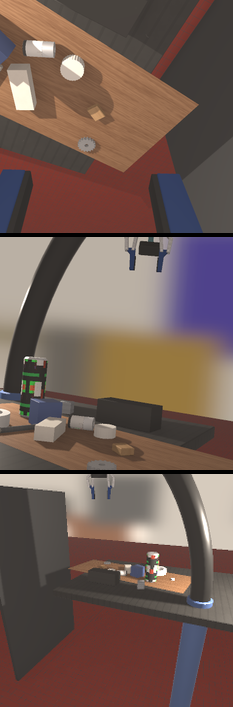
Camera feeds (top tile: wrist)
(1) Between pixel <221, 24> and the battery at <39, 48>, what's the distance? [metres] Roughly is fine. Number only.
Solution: 0.71
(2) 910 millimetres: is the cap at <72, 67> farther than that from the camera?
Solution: Nope
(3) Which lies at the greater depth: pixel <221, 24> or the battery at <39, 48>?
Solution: pixel <221, 24>
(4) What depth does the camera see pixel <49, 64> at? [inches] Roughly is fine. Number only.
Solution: 18
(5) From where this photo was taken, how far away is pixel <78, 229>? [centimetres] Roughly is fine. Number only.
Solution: 197
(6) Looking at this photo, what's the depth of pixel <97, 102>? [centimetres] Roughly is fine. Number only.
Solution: 51
